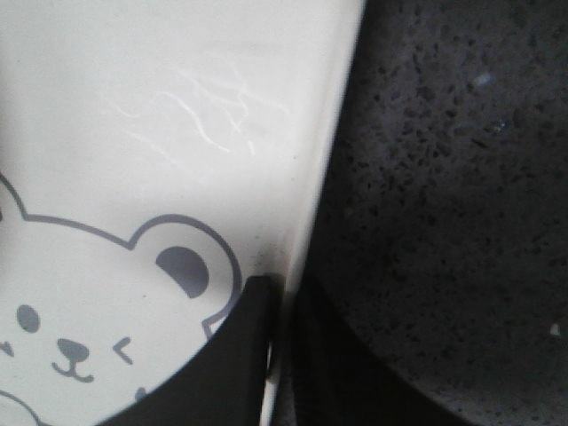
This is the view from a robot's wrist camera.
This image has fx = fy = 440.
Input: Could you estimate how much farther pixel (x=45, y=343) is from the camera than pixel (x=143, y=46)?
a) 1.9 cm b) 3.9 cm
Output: b
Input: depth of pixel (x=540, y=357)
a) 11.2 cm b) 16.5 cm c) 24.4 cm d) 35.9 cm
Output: a
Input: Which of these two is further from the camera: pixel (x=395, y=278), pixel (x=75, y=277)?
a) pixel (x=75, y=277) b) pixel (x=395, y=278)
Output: a
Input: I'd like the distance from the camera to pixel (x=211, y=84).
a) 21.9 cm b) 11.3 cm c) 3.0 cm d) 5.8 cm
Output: b
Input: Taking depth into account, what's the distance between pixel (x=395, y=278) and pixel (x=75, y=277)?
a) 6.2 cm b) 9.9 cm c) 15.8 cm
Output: b
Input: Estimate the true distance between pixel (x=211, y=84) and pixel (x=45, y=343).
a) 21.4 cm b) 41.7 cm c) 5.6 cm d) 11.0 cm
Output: d
